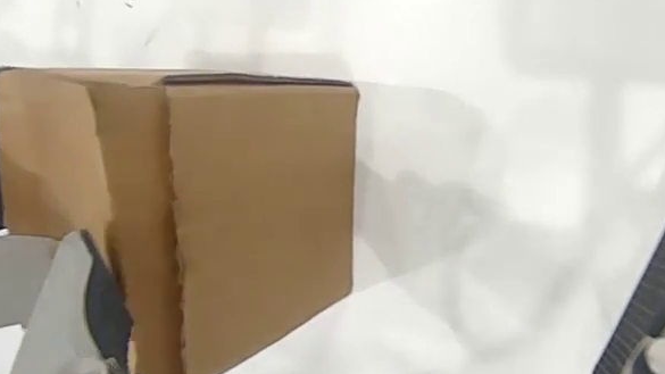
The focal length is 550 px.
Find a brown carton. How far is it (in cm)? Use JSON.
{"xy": [210, 187], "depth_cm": 13.8}
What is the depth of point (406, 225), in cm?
18.8
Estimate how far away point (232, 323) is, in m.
0.154
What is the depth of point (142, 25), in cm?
24.1
